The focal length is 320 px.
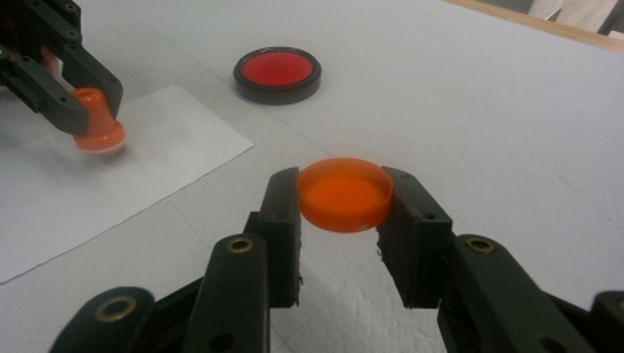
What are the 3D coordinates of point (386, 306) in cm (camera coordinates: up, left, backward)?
(-5.6, -3.2, -13.7)

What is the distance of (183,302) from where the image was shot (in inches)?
2.56

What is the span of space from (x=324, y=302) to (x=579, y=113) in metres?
0.235

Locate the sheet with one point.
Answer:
[162, 147]

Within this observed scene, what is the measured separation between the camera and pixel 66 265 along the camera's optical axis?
15.0cm

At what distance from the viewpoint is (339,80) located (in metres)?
0.263

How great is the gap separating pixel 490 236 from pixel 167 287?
15.7 centimetres

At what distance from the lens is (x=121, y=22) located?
1.109ft

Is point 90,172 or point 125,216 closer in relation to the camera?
point 125,216

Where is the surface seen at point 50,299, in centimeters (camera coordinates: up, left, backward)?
(-5.4, 11.4, -13.9)

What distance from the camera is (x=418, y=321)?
133mm

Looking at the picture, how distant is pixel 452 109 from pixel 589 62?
161mm

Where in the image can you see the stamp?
(97, 121)

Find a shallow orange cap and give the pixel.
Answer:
(345, 193)

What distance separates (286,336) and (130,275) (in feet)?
0.254

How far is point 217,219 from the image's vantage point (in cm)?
16.8

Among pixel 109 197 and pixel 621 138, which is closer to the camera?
pixel 109 197

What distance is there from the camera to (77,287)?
5.60 inches

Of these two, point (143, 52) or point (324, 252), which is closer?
point (324, 252)

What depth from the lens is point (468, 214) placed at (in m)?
0.171
